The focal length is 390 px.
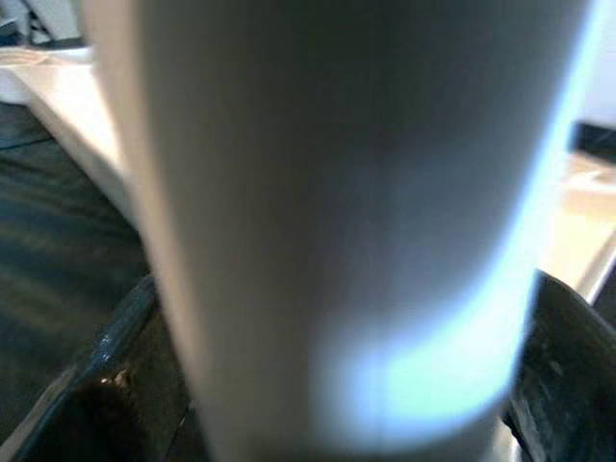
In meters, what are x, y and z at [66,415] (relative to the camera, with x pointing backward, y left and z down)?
(-0.054, 0.034, 0.027)

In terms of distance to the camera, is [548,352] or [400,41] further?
[548,352]

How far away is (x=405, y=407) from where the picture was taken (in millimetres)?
55

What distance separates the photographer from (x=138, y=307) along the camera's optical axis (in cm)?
6.4

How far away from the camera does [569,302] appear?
0.196 ft

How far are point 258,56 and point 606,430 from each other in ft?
0.253

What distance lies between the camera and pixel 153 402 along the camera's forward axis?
0.214 feet

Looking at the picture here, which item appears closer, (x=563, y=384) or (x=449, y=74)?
(x=449, y=74)

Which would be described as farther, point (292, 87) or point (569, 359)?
point (569, 359)

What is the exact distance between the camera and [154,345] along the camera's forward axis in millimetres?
64

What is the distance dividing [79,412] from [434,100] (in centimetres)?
6.2

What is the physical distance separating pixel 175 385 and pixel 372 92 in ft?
0.202

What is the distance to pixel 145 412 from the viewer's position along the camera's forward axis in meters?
0.064

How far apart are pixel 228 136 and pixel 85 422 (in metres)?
0.049

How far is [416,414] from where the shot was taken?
56mm

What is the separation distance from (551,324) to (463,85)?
0.043m

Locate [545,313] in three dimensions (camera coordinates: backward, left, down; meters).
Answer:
(-0.061, -0.038, 0.014)

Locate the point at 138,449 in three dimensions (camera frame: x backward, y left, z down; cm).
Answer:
(-6.3, 2.8, 3.7)

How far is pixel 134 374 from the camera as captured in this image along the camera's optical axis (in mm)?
60

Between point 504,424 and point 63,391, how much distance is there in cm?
7.3

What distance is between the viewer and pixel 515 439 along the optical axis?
7.1cm
